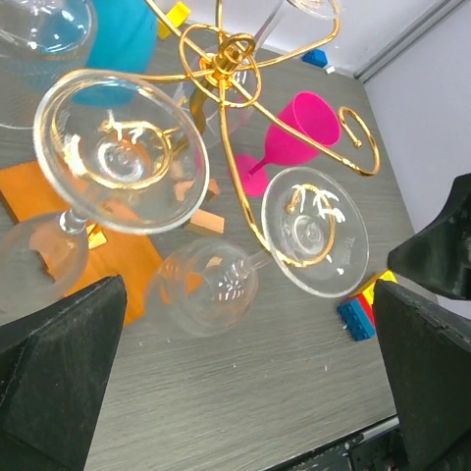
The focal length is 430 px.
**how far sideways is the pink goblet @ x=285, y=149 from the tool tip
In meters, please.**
0.045 meters right

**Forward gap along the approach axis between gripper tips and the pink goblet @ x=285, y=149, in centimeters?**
~37.7 centimeters

